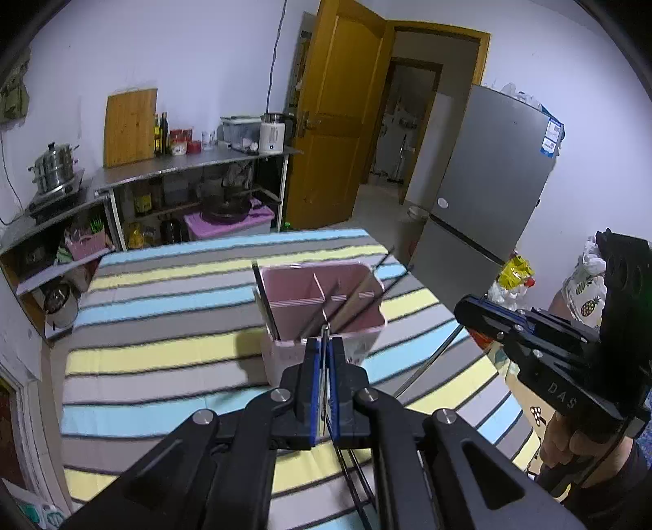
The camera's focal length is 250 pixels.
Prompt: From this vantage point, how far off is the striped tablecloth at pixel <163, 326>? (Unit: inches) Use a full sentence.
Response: The striped tablecloth at pixel <163, 326> appears at a camera distance of 13.7in.

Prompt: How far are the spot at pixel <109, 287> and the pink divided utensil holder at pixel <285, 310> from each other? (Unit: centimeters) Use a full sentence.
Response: Between the spot at pixel <109, 287> and the pink divided utensil holder at pixel <285, 310>, the distance is 40.6cm.

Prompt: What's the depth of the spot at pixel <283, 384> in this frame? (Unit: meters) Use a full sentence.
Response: The estimated depth of the spot at pixel <283, 384> from the camera is 0.089m.

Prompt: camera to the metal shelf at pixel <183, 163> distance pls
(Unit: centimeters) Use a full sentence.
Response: The distance between the lens and the metal shelf at pixel <183, 163> is 100.2cm.

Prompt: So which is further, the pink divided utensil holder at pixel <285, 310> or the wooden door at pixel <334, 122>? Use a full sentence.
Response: Between the pink divided utensil holder at pixel <285, 310> and the wooden door at pixel <334, 122>, the more distant from the lens is the wooden door.

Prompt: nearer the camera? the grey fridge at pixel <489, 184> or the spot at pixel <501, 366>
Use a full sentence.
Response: Of the spot at pixel <501, 366> and the grey fridge at pixel <489, 184>, the one nearer the lens is the spot at pixel <501, 366>.

